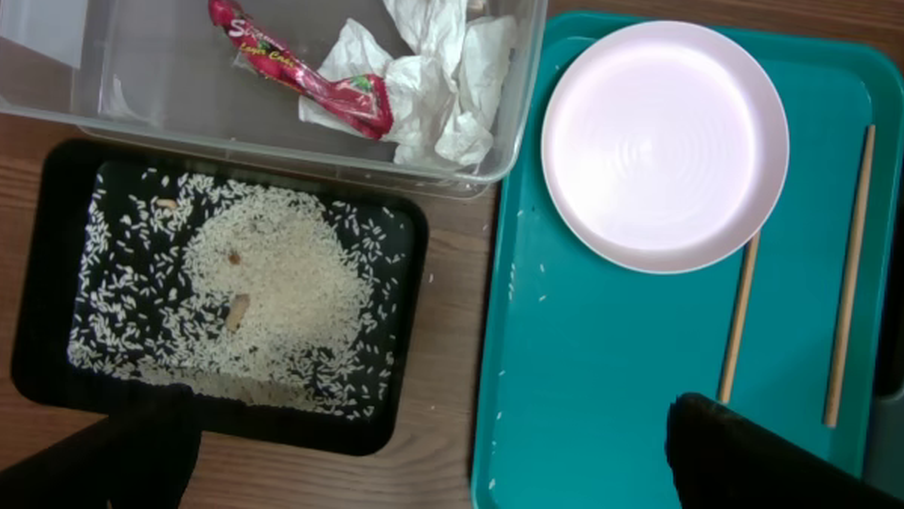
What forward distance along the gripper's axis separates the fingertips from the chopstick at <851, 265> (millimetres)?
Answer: 267 millimetres.
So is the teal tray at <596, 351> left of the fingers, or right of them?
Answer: Right.
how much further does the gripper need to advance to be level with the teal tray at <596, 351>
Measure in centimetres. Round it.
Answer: 24 centimetres.
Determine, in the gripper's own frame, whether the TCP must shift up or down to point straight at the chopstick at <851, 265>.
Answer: Down.
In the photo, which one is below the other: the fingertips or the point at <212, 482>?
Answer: The point at <212, 482>.
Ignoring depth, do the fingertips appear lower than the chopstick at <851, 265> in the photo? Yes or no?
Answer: Yes.
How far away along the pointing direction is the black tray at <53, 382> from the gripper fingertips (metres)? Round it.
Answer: 0.21 metres.
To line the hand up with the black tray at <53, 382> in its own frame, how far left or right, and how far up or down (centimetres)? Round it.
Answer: Left by 29 centimetres; down by 19 centimetres.
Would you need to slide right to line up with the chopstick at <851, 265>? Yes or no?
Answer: Yes.
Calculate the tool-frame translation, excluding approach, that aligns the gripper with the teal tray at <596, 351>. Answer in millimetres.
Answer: Right by 126 millimetres; down by 177 millimetres.
